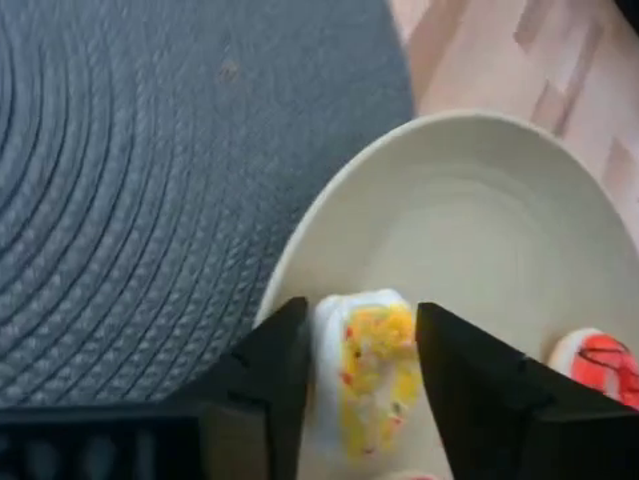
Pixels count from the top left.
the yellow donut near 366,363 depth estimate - 9.5 cm
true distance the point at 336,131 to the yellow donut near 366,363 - 7.8 cm
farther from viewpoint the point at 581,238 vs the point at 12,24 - the point at 581,238
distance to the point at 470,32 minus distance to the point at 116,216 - 7.1 cm
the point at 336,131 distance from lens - 14.1 cm
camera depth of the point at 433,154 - 13.7 cm
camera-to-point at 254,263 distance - 12.3 cm
